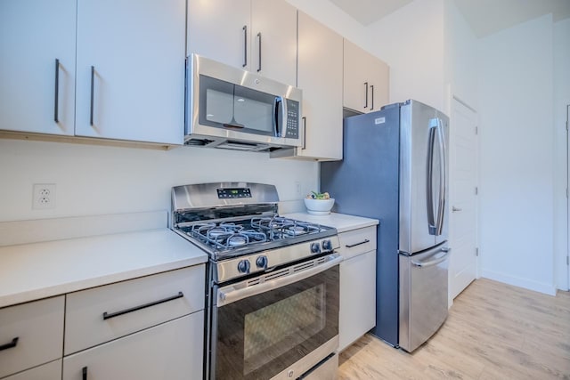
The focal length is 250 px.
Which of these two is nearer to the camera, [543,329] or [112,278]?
[112,278]

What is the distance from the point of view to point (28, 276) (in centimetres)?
78

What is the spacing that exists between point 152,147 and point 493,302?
3.32 meters

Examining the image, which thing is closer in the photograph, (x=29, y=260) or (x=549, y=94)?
(x=29, y=260)

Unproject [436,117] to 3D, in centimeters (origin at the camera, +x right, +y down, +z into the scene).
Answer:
(115, -54, 191)

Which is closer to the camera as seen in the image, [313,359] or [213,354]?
[213,354]

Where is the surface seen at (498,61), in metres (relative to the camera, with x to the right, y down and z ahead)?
(2.54, -1.53, 3.02)

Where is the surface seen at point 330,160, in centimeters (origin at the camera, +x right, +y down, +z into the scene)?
(40, -26, 221)

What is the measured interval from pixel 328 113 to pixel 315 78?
0.27 meters

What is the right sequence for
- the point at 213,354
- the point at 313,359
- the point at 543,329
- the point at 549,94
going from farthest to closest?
the point at 549,94, the point at 543,329, the point at 313,359, the point at 213,354

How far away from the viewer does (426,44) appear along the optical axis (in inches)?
92.4

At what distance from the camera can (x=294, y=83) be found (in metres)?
1.74

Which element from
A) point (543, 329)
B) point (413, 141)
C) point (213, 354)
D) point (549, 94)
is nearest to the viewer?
point (213, 354)

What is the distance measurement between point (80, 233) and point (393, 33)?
3.11m

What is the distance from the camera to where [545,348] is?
5.95 ft

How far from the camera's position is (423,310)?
1829 millimetres

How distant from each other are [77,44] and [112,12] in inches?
8.3

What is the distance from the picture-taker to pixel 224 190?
169 centimetres

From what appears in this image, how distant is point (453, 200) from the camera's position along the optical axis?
2.51m

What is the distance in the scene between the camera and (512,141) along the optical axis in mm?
2951

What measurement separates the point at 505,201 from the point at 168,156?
3.65 meters

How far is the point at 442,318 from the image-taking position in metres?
2.05

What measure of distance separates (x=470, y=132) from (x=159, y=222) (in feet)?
11.0
